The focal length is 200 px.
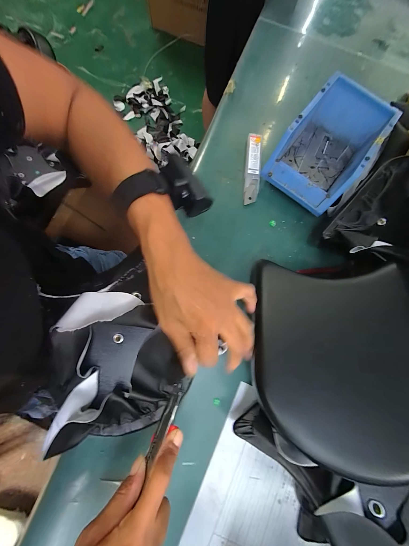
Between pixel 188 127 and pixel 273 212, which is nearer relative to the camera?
pixel 273 212

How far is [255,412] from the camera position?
0.250m

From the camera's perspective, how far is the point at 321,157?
35.5 cm

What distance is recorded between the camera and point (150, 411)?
231 mm

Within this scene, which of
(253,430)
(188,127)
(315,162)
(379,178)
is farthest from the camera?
(188,127)

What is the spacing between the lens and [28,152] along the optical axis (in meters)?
0.497

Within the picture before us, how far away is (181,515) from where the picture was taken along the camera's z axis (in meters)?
0.255

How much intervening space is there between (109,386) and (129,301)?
0.325 feet

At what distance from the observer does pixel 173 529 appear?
0.253m

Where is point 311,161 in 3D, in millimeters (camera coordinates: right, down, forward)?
(188, -195, 354)

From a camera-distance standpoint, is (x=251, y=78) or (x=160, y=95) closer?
(x=251, y=78)

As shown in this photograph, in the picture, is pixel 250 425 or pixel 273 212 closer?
pixel 250 425

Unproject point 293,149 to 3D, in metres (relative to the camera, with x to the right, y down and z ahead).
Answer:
(0.158, -0.220, 0.360)

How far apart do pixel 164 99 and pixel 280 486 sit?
159.2cm

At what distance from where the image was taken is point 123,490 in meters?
0.178

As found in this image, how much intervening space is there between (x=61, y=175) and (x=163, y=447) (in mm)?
566

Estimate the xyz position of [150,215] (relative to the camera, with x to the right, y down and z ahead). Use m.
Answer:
(-0.050, -0.054, 0.187)

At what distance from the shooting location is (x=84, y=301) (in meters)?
0.242

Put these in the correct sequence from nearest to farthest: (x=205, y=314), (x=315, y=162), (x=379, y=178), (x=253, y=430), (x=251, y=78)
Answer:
1. (x=205, y=314)
2. (x=253, y=430)
3. (x=379, y=178)
4. (x=315, y=162)
5. (x=251, y=78)

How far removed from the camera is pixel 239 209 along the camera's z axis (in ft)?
1.108

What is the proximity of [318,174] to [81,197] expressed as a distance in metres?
0.590

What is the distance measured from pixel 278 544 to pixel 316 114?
0.633 meters

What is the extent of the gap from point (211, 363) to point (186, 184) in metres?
0.184
